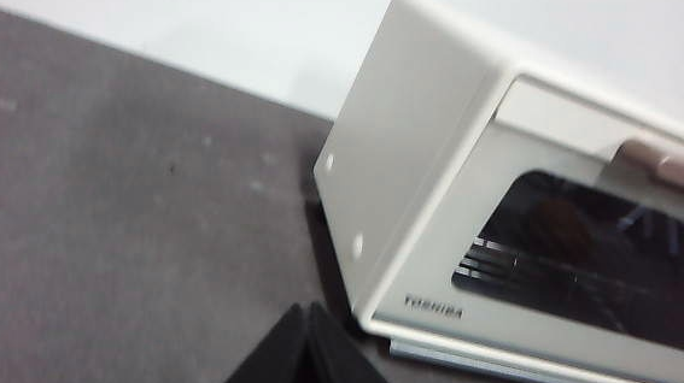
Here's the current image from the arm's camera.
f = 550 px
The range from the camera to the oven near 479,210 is thirty centimetres.
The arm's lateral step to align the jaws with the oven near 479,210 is nine centimetres to the right.
